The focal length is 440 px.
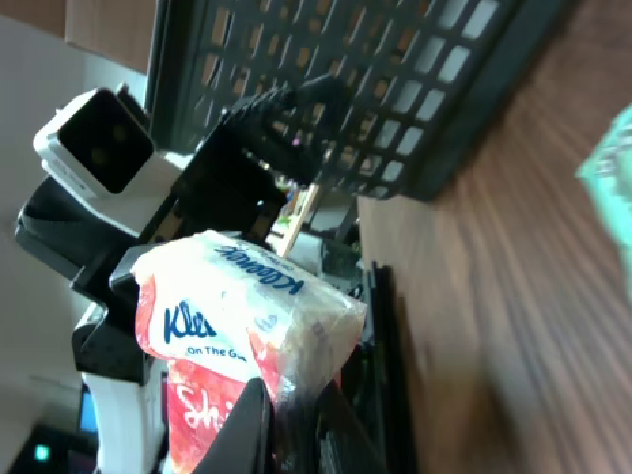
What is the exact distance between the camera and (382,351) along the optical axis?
0.389 metres

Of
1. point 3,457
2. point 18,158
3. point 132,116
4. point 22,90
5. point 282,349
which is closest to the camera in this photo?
point 282,349

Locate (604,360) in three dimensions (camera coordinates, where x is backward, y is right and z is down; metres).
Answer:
(-0.200, 0.127, 0.055)

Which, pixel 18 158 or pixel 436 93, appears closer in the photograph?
pixel 436 93

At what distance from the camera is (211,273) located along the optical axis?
9.6 centimetres

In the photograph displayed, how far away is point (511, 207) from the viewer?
1.012 ft

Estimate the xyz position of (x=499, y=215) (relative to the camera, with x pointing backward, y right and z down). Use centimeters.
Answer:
(-31.8, 12.9, -1.5)

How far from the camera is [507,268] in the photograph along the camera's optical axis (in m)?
0.289

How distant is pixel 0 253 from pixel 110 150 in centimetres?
329.6

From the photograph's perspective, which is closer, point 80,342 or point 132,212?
point 132,212

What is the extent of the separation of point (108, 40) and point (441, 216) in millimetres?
698

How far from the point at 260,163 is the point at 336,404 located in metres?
0.217

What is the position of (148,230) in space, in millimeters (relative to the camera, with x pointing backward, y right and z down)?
(-236, -91, -4)

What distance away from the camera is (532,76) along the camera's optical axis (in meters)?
0.338

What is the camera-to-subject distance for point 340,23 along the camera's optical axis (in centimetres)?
33.0

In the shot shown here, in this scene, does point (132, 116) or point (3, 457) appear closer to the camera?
point (132, 116)

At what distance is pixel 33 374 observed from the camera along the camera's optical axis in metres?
3.397

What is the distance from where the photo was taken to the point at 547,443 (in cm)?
21.3

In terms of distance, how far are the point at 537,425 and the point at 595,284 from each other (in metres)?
0.075

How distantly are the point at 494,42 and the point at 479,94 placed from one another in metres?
0.041

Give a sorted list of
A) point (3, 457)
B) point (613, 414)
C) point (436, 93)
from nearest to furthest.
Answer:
point (613, 414) → point (436, 93) → point (3, 457)

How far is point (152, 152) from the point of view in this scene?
0.238 meters

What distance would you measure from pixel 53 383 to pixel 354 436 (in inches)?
163.13
